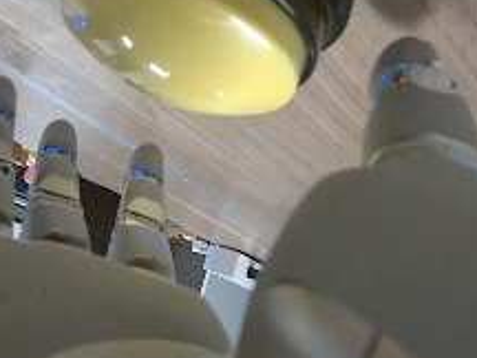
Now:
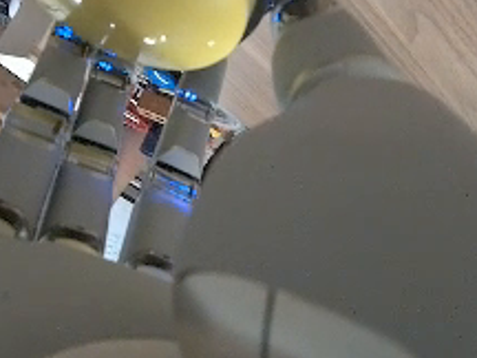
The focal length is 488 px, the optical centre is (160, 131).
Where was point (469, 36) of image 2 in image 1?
[201, 124]
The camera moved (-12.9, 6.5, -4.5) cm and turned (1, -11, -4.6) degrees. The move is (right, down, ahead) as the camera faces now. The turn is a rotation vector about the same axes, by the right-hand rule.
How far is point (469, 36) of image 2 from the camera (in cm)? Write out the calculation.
In image 1: (201, 124)
Lens distortion: small, but non-square pixels can throw off triangulation
Estimated depth ~ 33.2 cm
